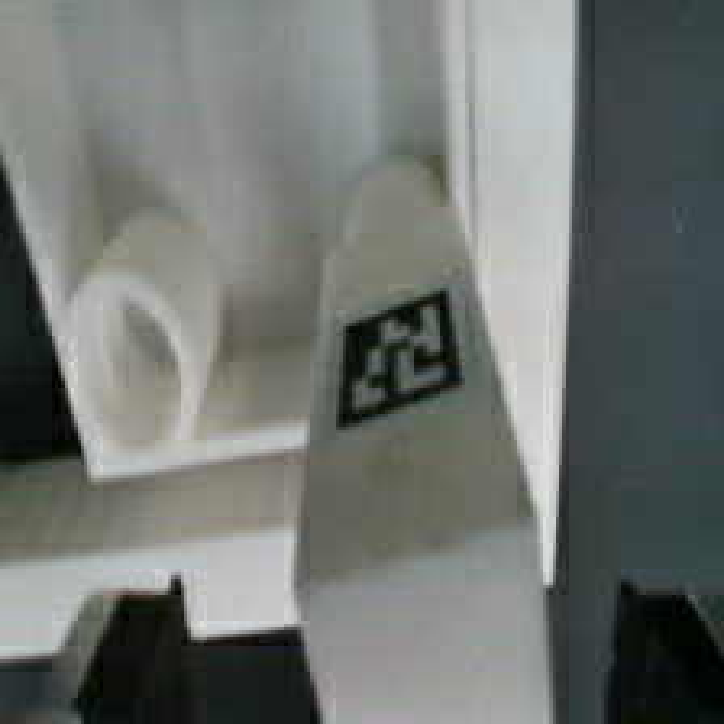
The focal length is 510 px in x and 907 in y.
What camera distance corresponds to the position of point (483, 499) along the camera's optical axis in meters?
0.069

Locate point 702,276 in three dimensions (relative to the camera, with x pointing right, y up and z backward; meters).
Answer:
(0.100, 0.013, -0.152)

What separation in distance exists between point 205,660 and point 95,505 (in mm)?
61

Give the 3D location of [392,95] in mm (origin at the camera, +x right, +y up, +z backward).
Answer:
(7, 39, -137)

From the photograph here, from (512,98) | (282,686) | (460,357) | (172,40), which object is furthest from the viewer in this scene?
(282,686)

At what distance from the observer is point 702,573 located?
185mm

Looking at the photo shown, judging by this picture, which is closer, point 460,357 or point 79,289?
point 460,357

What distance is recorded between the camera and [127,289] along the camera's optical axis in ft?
0.435

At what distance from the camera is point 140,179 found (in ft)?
0.473

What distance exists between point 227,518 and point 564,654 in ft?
0.432

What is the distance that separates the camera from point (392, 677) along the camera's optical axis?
0.239 ft

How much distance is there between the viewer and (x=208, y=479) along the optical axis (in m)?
0.155

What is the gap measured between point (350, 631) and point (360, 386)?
0.027 meters

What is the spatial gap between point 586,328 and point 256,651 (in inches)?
5.34

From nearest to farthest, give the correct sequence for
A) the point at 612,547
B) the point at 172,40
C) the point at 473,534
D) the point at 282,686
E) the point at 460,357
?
1. the point at 473,534
2. the point at 460,357
3. the point at 172,40
4. the point at 612,547
5. the point at 282,686

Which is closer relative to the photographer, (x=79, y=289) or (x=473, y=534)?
(x=473, y=534)

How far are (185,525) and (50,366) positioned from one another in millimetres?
57

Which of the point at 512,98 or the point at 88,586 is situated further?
the point at 88,586

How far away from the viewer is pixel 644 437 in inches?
6.64

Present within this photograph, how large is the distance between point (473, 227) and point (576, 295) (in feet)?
0.179

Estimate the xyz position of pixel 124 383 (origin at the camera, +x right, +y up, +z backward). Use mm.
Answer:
(-69, -4, -145)

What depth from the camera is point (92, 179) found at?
144mm

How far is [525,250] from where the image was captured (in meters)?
0.117
